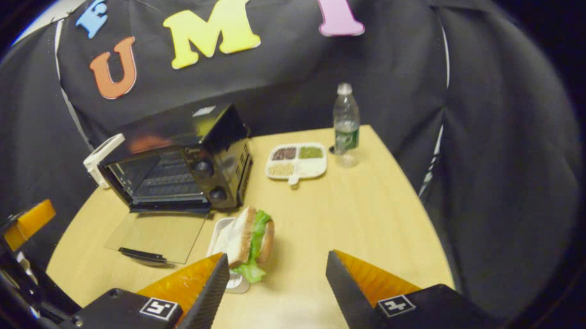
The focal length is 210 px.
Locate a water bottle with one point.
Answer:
[346, 122]

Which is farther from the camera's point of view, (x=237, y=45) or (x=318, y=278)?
(x=237, y=45)

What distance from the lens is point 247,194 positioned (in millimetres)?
475

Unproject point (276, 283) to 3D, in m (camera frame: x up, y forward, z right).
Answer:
(-0.208, 0.273, -0.019)

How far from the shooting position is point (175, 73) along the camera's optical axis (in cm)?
64.5

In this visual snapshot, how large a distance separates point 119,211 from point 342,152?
0.69m

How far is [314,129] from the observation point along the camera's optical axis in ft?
2.52

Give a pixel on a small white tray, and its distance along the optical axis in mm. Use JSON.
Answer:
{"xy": [237, 286], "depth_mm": 240}

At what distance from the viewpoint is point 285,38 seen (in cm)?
58.5

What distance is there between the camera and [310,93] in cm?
69.5

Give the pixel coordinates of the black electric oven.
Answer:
(183, 161)

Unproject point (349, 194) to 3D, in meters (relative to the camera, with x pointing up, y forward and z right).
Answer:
(-0.071, 0.427, 0.121)

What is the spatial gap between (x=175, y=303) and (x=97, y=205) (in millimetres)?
833

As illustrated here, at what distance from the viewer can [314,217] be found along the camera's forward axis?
387mm

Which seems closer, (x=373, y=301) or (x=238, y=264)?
(x=373, y=301)

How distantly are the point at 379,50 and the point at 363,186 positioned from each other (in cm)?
55.3

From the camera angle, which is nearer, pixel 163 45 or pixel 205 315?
pixel 205 315

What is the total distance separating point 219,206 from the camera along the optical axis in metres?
0.41

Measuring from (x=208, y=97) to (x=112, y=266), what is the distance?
0.71m

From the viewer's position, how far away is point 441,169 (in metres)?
0.70
